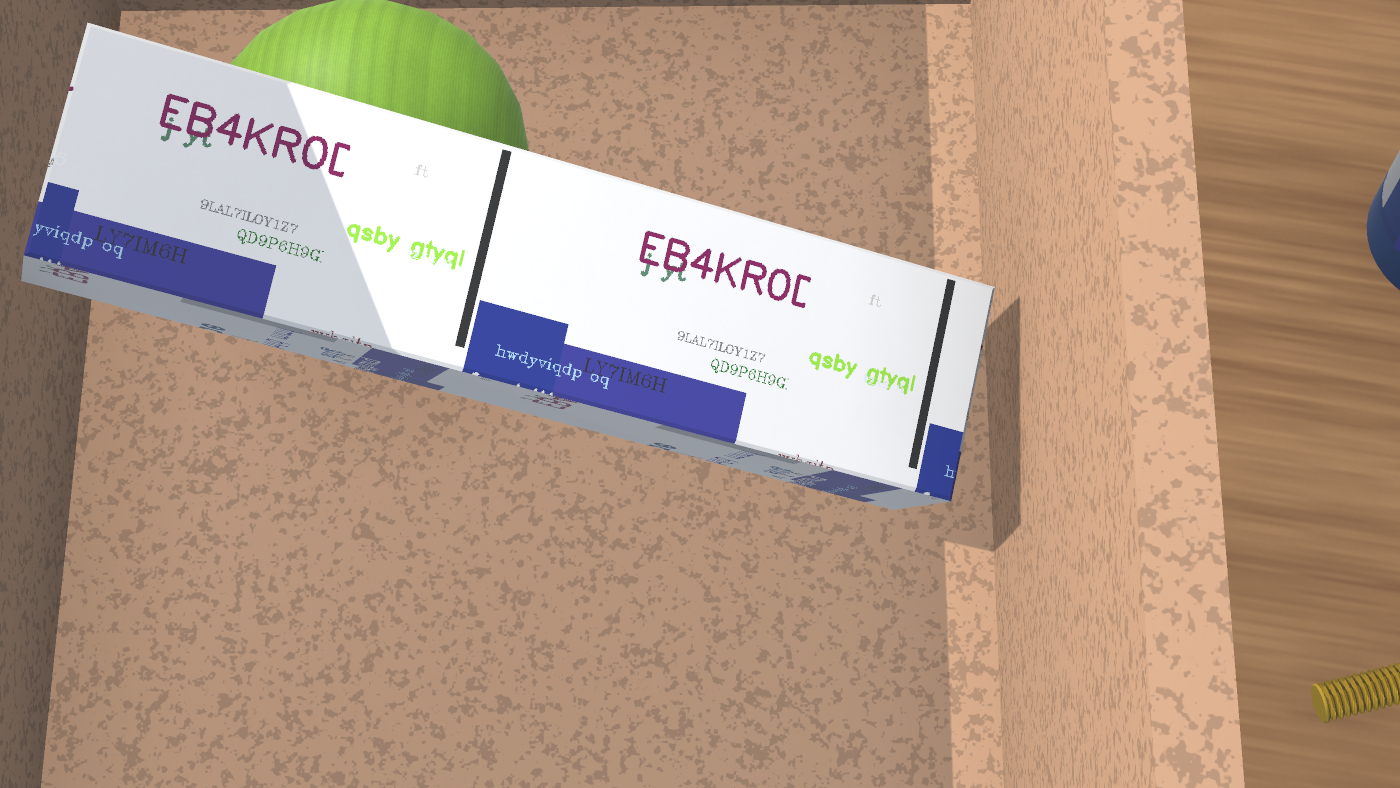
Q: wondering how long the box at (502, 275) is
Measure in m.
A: My estimate is 0.202 meters.
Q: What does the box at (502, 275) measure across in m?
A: It's about 0.056 meters across.
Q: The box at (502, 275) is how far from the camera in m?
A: Its depth is about 0.500 meters.
